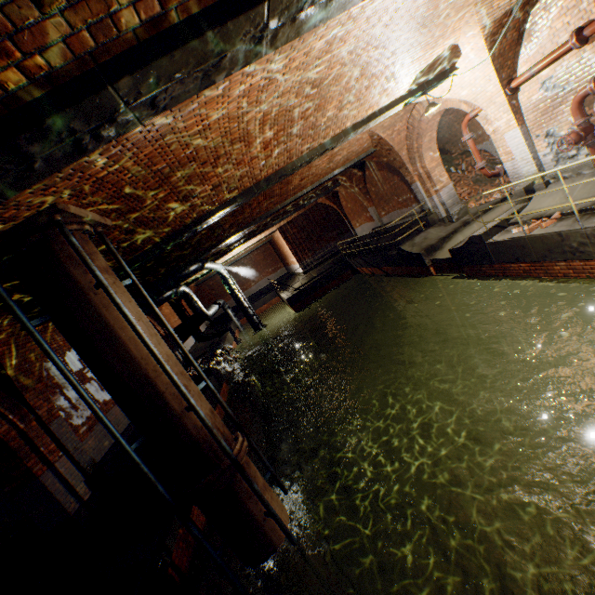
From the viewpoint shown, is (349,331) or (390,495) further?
(349,331)

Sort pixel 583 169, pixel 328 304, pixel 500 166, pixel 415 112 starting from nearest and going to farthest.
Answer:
pixel 583 169 → pixel 500 166 → pixel 415 112 → pixel 328 304

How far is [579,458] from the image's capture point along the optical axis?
706 cm

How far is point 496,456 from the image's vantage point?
329 inches

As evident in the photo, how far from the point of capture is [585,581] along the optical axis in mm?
5559

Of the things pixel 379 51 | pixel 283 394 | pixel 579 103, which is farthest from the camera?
pixel 283 394

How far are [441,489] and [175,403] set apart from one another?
318 inches

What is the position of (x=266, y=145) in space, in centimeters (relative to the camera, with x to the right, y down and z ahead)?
(-62, -301, 588)

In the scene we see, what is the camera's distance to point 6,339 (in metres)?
6.16

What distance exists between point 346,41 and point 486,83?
19.4 feet

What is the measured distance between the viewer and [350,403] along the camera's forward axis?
1487 centimetres

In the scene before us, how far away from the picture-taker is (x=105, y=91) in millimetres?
2018

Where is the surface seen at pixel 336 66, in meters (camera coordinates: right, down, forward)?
(0.61, -3.66, 4.71)

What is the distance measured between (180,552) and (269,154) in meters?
7.97

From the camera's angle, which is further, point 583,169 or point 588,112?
point 583,169

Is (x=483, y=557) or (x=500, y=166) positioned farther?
(x=500, y=166)

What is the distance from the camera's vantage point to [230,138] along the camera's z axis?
488 cm

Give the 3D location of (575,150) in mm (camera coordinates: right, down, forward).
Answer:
(6814, -3618, 7305)

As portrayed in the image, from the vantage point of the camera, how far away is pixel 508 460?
8.12 m

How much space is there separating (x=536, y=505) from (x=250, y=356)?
1947cm

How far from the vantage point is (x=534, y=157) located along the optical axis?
8133 millimetres

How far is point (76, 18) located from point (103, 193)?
9.50 feet

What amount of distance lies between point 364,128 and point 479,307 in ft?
24.4
